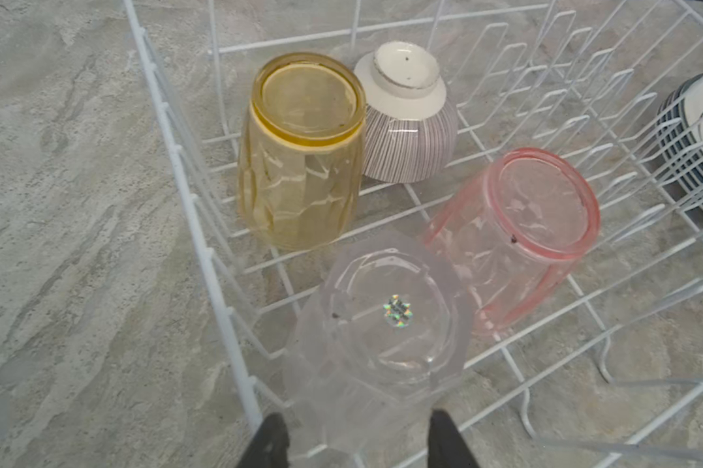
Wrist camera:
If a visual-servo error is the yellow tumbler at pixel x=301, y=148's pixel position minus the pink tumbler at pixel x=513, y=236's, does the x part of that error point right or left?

left

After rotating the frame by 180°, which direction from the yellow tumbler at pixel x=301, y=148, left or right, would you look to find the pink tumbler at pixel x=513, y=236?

left

